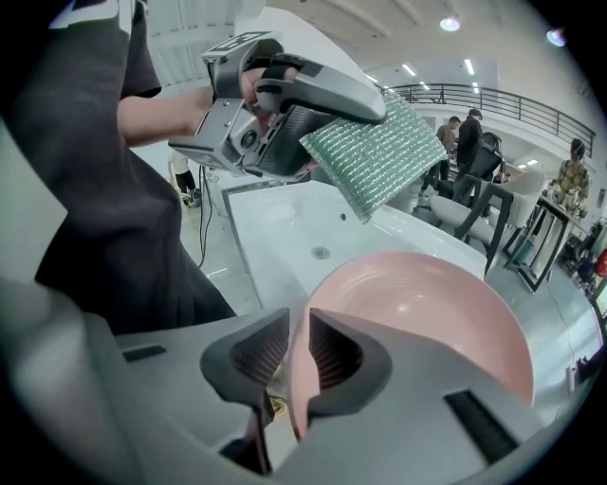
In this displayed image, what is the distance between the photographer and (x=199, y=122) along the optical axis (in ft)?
0.336

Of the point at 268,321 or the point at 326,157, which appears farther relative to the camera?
the point at 326,157

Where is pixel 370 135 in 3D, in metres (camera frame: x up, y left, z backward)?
(0.097, -0.064, -0.109)

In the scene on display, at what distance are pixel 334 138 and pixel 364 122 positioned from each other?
0.036 metres

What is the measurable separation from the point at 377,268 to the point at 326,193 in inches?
15.97

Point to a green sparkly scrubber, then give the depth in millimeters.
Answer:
(378, 156), 110 millimeters

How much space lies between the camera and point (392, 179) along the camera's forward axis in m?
0.111

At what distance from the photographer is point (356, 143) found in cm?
11.1

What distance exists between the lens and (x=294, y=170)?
0.143 meters

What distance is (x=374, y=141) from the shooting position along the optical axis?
109mm

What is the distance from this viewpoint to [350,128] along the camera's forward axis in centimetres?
11.0

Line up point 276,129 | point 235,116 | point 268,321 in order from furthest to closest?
1. point 276,129
2. point 235,116
3. point 268,321

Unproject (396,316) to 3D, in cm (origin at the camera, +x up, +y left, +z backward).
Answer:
(-8.9, -10.8, -13.3)

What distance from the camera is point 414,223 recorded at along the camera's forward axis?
29.9 cm

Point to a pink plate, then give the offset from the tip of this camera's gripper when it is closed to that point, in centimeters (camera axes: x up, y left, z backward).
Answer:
[427,314], offset (-3.8, -15.8, -2.1)

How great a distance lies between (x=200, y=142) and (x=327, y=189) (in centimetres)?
48.1

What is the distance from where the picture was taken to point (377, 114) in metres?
0.099

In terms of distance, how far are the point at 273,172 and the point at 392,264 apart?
170 mm

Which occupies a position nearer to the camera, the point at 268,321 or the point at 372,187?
the point at 268,321
